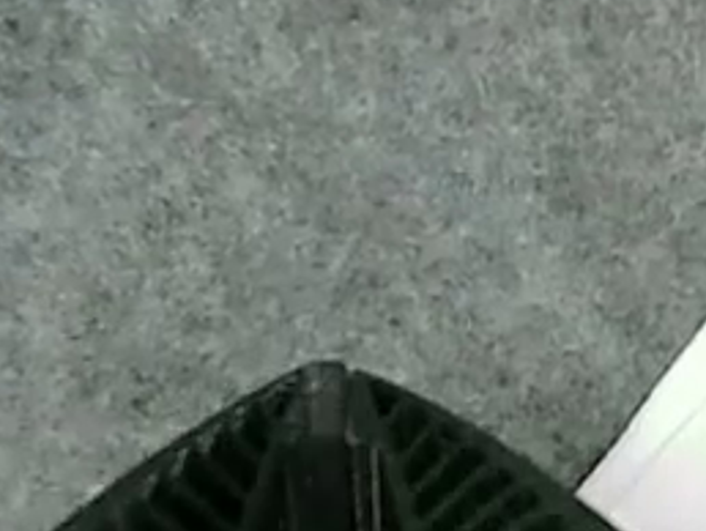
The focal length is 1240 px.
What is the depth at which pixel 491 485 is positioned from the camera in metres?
0.11

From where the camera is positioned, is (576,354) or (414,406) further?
(576,354)

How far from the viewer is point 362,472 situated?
120mm

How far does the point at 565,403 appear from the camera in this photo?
0.543 feet

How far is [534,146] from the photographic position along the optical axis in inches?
6.54

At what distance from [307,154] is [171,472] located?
6.3 centimetres

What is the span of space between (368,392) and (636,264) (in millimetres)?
55

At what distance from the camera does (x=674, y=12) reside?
16.7cm

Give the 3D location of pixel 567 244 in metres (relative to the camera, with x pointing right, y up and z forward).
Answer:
(0.029, 0.003, 0.166)

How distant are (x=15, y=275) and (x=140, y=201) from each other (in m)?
0.02

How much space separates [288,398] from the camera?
0.416ft

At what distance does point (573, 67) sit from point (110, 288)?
0.07 m

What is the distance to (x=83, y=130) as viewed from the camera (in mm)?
164

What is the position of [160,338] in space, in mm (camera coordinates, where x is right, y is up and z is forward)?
(-25, -9, 164)

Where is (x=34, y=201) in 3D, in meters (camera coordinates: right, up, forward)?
(-0.041, 0.008, 0.163)

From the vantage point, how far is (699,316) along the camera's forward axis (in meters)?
0.17

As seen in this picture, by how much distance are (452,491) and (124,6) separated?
0.09 m

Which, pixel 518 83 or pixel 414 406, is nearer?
pixel 414 406

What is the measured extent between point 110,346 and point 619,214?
6.9 centimetres

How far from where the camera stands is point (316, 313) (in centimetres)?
16.5
